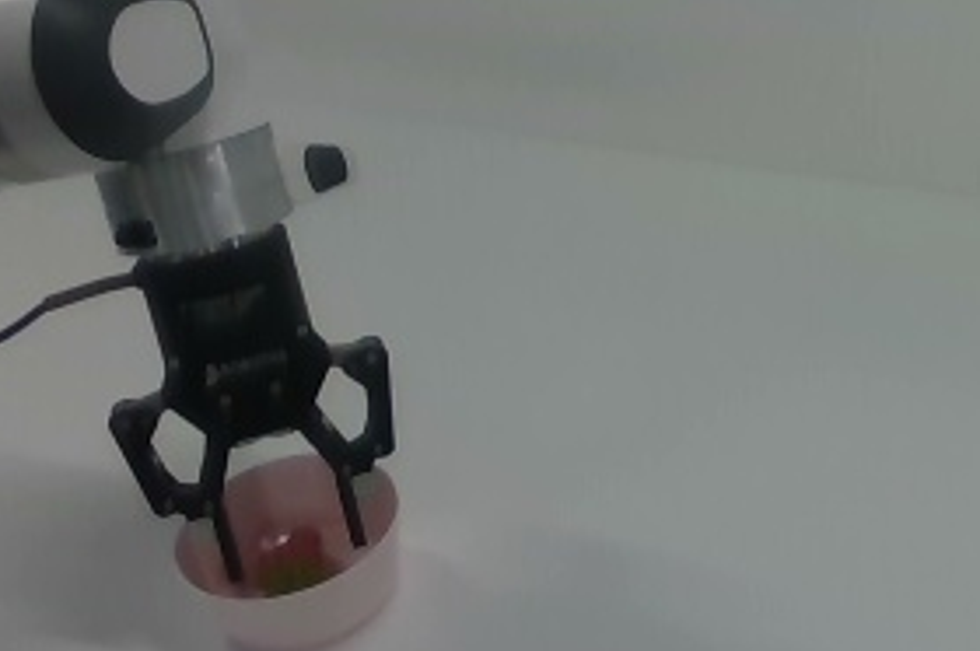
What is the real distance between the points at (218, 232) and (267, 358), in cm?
8.0
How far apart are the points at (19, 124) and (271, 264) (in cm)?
16.5
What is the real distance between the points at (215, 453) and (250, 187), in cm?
13.9
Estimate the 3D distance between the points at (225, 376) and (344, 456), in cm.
7.3
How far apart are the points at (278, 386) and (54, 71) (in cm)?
22.0
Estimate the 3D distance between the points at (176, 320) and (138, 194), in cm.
6.6
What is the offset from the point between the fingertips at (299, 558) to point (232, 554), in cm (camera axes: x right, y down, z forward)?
-3.0, -0.4, -1.9
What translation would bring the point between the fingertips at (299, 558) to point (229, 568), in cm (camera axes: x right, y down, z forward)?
-3.2, 0.3, -1.8
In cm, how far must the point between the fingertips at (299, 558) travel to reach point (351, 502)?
4.3
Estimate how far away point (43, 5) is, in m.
0.91
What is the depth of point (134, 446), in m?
1.06
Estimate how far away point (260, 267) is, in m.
1.04
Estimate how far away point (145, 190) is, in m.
1.01
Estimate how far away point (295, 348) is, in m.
1.07
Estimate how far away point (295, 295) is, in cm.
106.4
